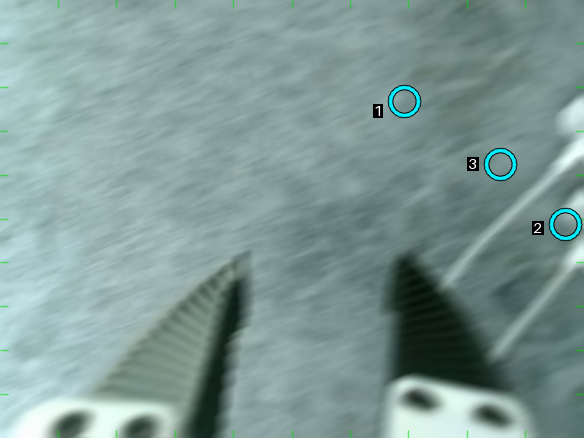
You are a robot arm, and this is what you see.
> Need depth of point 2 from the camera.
5.7 in
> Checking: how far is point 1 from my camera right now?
5.8 in
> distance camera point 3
5.8 in
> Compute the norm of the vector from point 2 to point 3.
1.2 in
